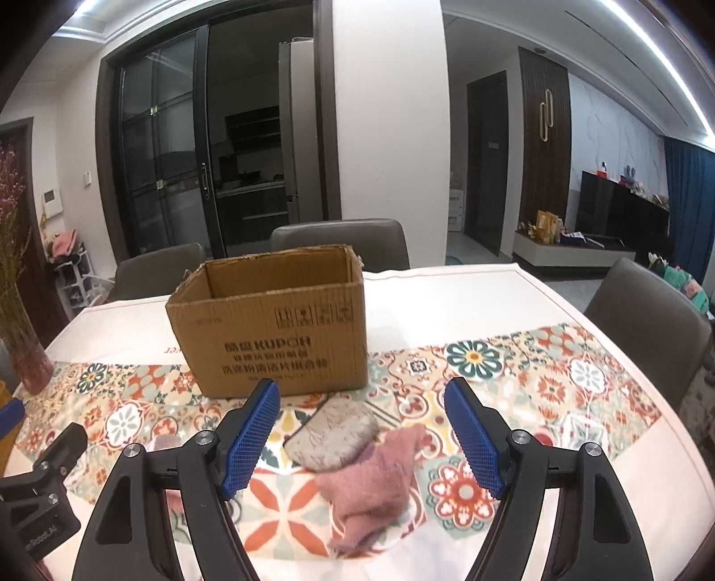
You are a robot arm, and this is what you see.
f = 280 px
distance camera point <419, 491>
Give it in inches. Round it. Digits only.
9
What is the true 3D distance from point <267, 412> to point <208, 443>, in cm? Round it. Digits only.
3
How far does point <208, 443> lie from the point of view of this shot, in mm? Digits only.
68
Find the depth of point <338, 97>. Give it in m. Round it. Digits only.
1.06
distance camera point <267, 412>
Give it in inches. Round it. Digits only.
4
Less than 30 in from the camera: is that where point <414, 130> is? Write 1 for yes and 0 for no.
0
